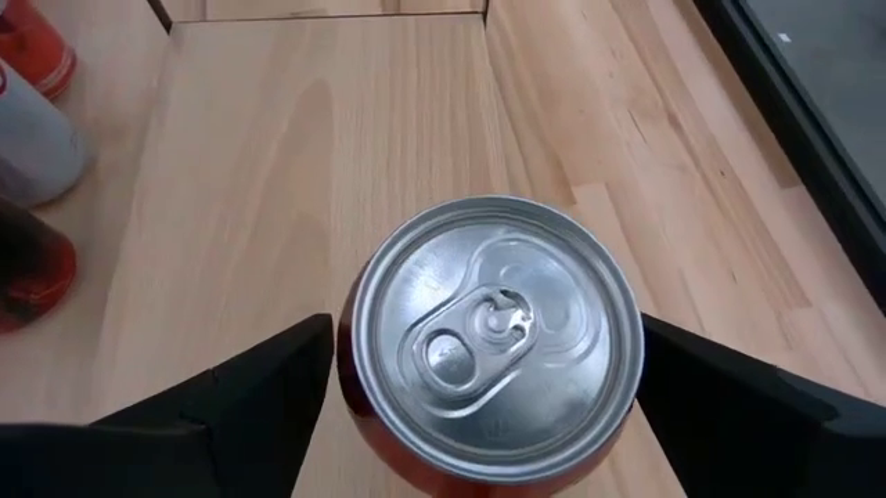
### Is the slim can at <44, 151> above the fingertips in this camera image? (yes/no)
Yes.

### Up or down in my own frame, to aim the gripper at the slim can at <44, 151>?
Move up.

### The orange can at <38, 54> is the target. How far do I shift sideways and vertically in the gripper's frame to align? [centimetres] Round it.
Move 27 centimetres left and 7 centimetres up.

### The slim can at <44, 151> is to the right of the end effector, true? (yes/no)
No

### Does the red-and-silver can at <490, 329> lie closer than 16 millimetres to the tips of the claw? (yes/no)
No

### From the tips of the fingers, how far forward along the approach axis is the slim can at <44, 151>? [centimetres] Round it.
16 centimetres forward.

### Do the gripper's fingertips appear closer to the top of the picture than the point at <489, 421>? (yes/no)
Yes.

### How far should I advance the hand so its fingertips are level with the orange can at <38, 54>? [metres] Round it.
That'd be 0.22 metres.

